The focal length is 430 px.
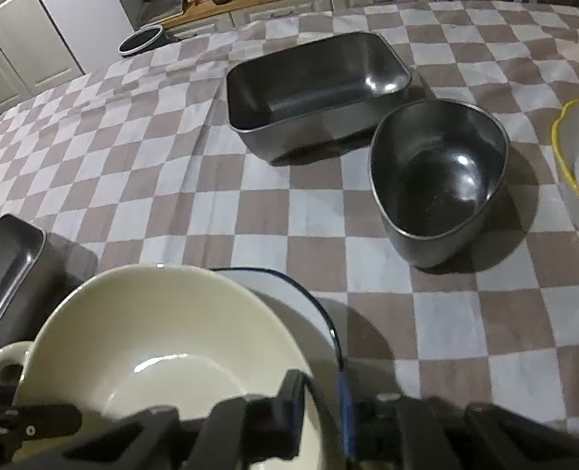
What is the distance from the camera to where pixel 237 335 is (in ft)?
0.614

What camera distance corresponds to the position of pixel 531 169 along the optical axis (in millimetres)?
265

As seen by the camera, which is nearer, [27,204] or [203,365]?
[203,365]

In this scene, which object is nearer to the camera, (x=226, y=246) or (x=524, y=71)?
(x=226, y=246)

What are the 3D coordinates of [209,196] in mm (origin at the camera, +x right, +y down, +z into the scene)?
(-61, -30, 321)

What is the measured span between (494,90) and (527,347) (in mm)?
227

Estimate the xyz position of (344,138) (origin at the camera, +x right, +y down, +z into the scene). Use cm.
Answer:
(4.1, -7.5, 32.2)

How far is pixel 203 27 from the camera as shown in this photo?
192.1 cm

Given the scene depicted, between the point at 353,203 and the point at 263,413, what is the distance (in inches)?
8.06

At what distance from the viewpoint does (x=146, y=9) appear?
197.2 cm

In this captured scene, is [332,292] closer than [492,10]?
Yes

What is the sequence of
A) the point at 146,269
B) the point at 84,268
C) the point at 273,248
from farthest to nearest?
the point at 84,268, the point at 273,248, the point at 146,269

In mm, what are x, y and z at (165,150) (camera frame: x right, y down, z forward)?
(-113, -78, 373)

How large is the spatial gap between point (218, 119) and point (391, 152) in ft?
0.594

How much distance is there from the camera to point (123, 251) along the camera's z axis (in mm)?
313

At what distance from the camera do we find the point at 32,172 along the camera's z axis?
17.02 inches

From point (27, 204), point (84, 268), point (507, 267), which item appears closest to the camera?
point (507, 267)

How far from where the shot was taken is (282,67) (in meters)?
0.351

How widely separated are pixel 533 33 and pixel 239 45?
0.321 m

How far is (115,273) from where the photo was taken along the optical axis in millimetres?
197

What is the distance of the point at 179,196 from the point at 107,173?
104mm

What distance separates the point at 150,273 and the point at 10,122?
1.811 feet

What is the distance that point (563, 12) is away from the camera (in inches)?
15.16
